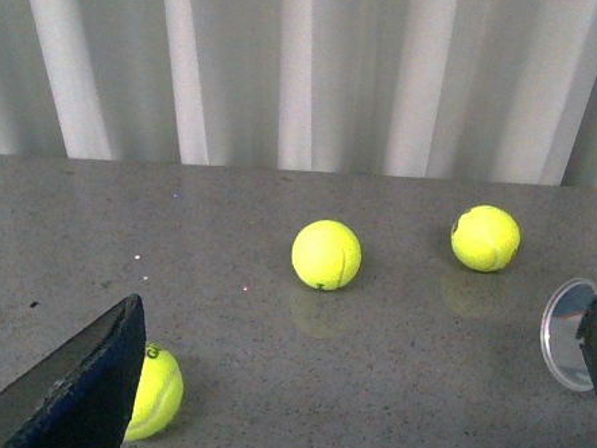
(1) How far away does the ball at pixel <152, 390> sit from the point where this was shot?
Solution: 14.6 inches
